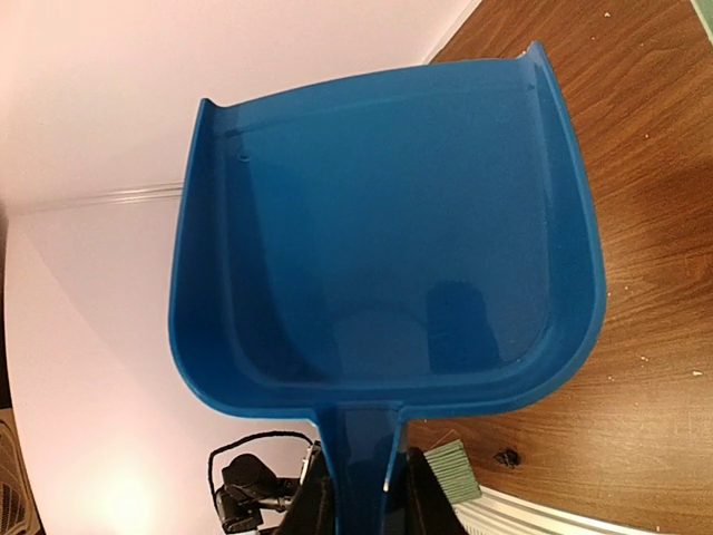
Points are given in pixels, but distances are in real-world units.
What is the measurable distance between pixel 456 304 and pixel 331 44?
586 mm

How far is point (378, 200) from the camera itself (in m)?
0.114

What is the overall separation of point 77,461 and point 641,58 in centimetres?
121.5

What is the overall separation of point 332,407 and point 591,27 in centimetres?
43.3

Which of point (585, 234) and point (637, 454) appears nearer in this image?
point (585, 234)

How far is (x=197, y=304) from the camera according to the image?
0.108 metres

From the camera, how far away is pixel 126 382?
2.425ft

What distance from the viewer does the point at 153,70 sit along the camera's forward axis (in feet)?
1.630

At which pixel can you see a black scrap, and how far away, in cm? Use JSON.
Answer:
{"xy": [508, 458], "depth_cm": 47.1}

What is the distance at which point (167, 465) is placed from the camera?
723 mm

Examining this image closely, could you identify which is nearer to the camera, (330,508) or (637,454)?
(330,508)

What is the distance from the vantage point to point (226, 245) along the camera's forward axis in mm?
122

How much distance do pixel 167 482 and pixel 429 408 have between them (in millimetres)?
929

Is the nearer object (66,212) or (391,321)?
(391,321)

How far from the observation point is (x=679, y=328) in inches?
10.11

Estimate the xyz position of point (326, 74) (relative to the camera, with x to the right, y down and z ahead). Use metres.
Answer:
(-0.064, -0.346, 0.624)

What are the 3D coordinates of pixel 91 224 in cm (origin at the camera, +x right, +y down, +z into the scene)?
(-68.6, -10.3, 78.7)

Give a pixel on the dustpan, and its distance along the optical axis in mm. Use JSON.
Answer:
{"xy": [379, 246], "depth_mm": 112}

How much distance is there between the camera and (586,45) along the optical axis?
306 mm
